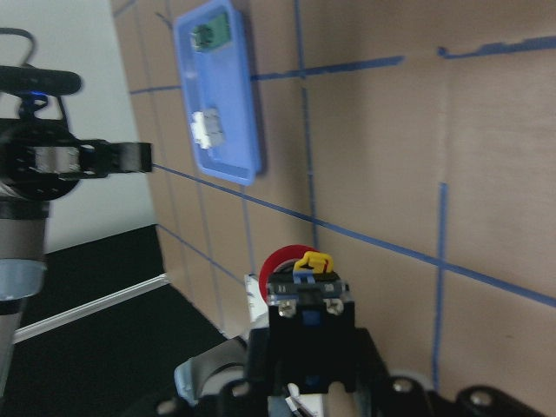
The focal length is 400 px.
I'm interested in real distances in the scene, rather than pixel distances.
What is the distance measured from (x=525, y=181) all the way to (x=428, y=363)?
0.294 metres

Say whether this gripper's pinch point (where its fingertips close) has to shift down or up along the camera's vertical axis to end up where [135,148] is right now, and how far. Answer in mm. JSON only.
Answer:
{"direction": "up", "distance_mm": 112}

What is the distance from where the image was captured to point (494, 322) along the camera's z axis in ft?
1.478

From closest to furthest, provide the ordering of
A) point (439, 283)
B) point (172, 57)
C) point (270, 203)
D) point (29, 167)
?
point (29, 167)
point (439, 283)
point (270, 203)
point (172, 57)

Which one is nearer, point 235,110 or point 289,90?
point 289,90

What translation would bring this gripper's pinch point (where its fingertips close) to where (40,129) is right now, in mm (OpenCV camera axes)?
(-206, -122, 167)

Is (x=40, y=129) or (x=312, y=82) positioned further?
(x=312, y=82)

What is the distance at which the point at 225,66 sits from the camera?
2.534ft

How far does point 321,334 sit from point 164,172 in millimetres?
1189

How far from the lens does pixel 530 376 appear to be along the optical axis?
1.418 ft

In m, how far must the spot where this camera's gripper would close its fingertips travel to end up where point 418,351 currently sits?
0.461

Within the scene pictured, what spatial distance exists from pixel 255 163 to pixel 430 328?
1.323 feet

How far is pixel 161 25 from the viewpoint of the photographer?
965 millimetres

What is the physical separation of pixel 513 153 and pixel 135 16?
1048mm

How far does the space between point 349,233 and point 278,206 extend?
0.187 metres

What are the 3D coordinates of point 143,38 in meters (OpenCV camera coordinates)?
(-0.365, -0.456, 1.082)

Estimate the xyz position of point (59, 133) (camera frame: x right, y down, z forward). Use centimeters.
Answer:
(-18.5, -6.3, 33.9)

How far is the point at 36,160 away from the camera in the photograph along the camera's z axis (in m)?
0.314

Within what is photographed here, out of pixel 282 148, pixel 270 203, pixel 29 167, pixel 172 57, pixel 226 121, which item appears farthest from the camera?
pixel 172 57

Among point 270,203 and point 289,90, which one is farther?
point 270,203

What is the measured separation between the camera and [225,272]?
1.074 metres

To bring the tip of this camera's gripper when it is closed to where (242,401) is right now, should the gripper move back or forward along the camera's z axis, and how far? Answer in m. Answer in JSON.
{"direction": "back", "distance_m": 0.052}

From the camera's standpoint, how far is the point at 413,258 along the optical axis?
1.710 ft

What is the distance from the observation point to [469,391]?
0.108 metres

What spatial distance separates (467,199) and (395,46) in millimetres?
188

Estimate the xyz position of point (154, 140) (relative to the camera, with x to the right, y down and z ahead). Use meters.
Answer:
(-0.388, -0.212, 1.251)

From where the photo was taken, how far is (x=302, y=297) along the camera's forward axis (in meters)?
0.138
